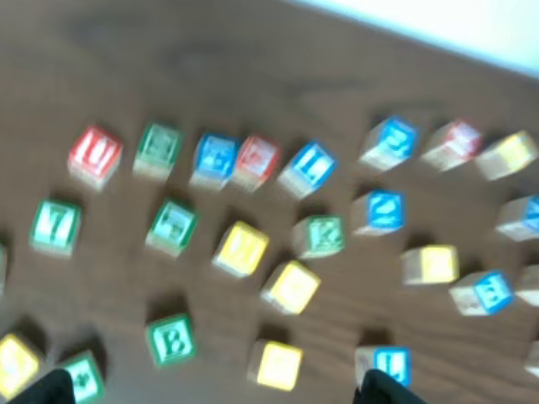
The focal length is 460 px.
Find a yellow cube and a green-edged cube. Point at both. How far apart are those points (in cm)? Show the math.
Yellow cube: at (7, 366), depth ≈ 31.4 cm
Green-edged cube: at (59, 216), depth ≈ 33.8 cm
Gap across the image ≈ 10.6 cm
Depth gap = 33.8 − 31.4 = 2.4 cm
Straight-line distance = √(gap across the image² + depth gap²) = √(10.6² + 2.4²) = 10.9 cm
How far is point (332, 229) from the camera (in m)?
0.383
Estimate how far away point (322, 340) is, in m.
0.397
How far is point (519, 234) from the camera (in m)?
0.449
